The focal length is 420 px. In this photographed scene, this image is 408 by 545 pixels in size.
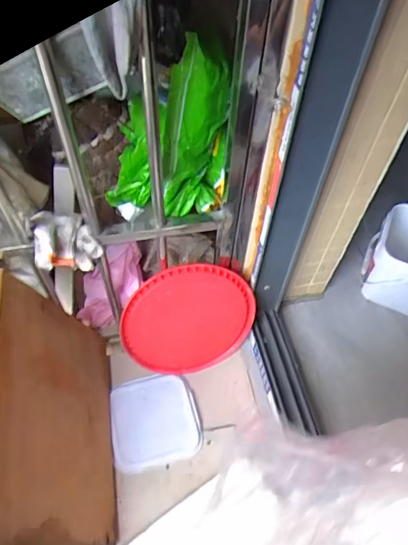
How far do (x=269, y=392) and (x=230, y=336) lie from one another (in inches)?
5.97

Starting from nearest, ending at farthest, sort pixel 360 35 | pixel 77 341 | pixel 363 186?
pixel 360 35 < pixel 363 186 < pixel 77 341

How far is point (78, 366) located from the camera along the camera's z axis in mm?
861

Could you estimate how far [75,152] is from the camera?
0.608 m

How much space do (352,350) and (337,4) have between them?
2.673ft

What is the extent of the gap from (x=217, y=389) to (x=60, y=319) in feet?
1.269

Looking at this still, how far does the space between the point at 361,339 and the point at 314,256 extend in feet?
0.981

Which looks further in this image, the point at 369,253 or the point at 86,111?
the point at 369,253

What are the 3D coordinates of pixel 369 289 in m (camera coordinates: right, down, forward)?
(0.420, 0.043, 1.065)

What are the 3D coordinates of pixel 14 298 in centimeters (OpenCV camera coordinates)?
(-33.4, 4.5, 73.9)

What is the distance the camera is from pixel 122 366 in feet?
3.449

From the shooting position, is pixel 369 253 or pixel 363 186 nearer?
pixel 363 186

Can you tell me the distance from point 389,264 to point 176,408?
0.610 metres

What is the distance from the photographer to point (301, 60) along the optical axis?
1.703 feet

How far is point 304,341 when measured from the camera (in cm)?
105.7

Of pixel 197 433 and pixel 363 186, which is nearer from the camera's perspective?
pixel 363 186

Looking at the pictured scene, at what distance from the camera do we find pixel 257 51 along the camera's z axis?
0.530m

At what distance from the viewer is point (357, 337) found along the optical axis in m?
1.108

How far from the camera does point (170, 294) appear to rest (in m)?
0.858

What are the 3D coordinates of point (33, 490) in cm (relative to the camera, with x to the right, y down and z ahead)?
(-26.0, 33.3, 64.0)

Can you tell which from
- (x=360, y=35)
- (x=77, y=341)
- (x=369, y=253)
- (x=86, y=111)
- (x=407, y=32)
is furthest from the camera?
(x=369, y=253)

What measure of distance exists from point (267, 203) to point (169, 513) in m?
0.630

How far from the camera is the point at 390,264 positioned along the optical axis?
100.8 centimetres
